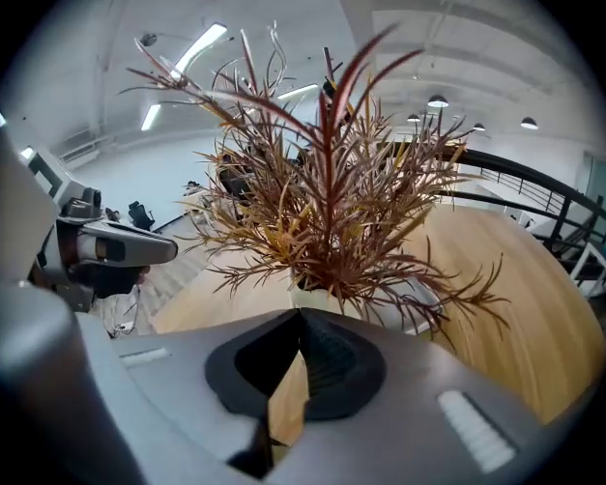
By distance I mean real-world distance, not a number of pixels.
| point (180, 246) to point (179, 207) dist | 301.5 cm |
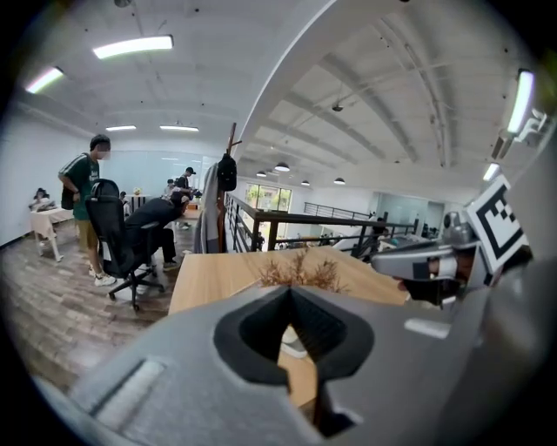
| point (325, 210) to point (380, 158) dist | 363.6 cm |
